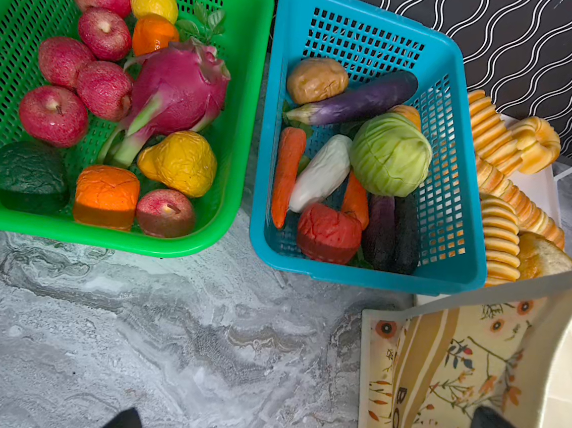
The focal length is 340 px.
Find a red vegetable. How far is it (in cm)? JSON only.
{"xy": [327, 233], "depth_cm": 37.4}
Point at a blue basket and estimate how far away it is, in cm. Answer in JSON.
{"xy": [357, 272], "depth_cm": 33.5}
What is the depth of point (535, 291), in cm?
19.1
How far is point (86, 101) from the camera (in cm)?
36.5
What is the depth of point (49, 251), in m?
0.352
